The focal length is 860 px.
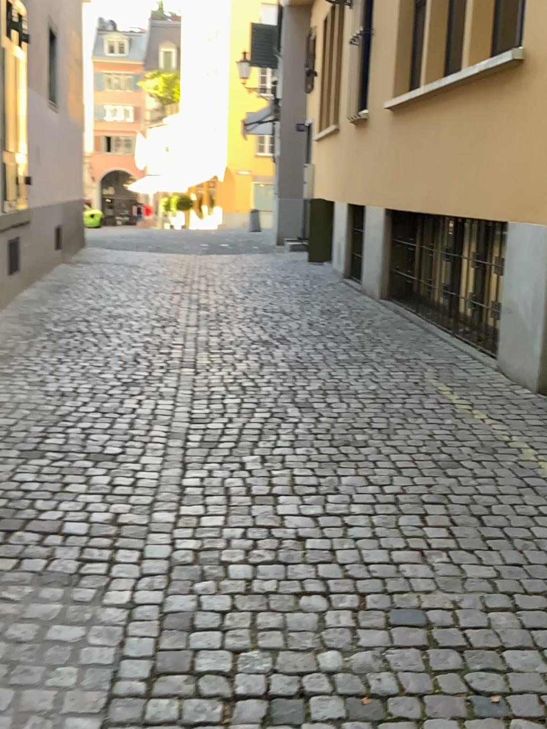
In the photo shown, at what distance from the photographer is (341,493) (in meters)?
3.57

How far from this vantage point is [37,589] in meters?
2.68

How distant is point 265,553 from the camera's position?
119 inches

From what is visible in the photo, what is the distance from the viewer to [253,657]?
236 centimetres

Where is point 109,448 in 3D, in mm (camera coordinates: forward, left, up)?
(4066, 774, -397)

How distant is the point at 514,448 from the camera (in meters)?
4.14

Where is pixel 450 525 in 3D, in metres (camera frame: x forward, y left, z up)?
(3.25, -0.66, -0.60)

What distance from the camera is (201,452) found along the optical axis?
4.06 meters

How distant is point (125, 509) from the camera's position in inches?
133

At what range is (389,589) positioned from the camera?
9.02 feet

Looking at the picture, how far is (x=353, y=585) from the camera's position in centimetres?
278
